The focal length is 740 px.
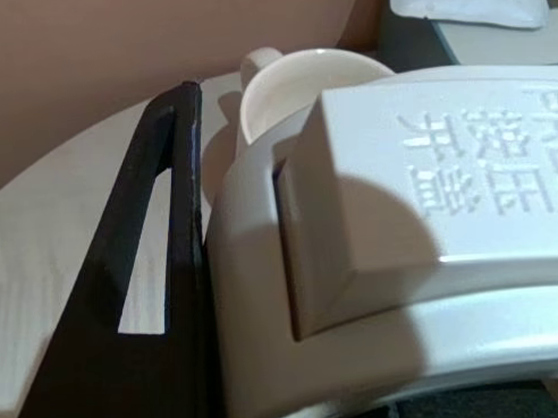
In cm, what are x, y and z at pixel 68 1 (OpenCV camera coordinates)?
(-12.9, -12.7, 43.3)

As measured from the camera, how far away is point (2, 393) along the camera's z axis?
40.6cm

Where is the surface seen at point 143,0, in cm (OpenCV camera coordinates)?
(-8.5, -13.2, 45.1)

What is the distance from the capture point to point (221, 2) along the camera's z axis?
0.47 meters

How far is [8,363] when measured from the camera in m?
0.41

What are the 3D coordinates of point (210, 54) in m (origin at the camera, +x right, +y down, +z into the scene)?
(-0.049, -0.109, 0.513)

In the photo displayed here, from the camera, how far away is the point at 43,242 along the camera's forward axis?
1.440 ft

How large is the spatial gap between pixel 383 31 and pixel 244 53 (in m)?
0.10

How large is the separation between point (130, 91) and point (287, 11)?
12.5 centimetres

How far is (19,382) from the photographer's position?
16.14 inches

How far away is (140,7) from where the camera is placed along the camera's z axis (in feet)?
1.49

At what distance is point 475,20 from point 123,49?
0.22 m

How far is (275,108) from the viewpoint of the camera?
425 mm

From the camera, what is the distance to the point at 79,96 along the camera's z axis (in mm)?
508

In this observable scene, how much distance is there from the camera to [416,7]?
428 mm
